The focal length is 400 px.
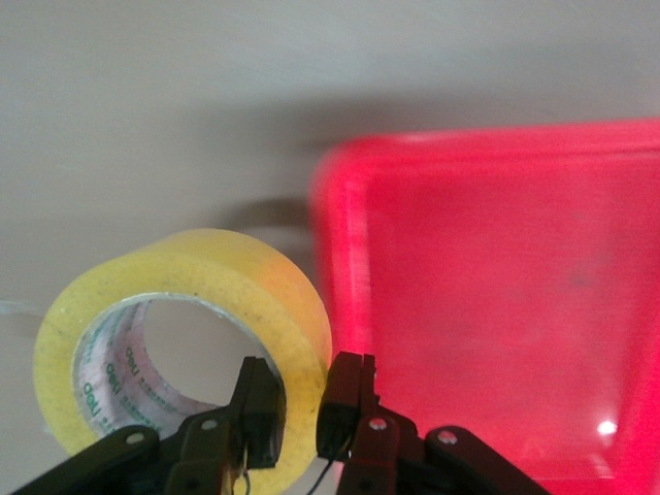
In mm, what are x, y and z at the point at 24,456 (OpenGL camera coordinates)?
(-289, -194, -371)

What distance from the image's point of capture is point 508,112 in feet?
0.796

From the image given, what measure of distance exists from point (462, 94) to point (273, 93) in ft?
0.376

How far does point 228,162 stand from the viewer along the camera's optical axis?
0.262 metres

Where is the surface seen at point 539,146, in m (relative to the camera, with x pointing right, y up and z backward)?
(0.127, 0.063, -0.244)

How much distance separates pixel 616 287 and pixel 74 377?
328 millimetres

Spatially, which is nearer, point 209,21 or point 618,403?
point 209,21

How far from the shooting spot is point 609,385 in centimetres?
31.5

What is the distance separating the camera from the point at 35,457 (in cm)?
37.1

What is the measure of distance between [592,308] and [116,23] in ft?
1.214

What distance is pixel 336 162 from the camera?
25.8cm

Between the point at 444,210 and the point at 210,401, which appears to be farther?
the point at 210,401

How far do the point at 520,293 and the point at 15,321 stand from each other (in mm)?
391

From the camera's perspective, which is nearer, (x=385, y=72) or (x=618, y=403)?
(x=385, y=72)

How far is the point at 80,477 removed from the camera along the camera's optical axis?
3.35 inches

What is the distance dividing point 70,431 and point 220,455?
0.083m

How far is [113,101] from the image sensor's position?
0.822 ft

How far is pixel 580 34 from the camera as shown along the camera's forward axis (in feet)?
0.741

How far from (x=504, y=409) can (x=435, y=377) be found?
2.68 inches

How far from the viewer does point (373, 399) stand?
0.391 ft

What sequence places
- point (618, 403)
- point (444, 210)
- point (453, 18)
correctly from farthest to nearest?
point (618, 403) > point (444, 210) > point (453, 18)

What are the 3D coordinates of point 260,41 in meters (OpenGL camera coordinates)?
(-0.043, 0.123, -0.235)

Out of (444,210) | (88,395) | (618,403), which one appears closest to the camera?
(88,395)
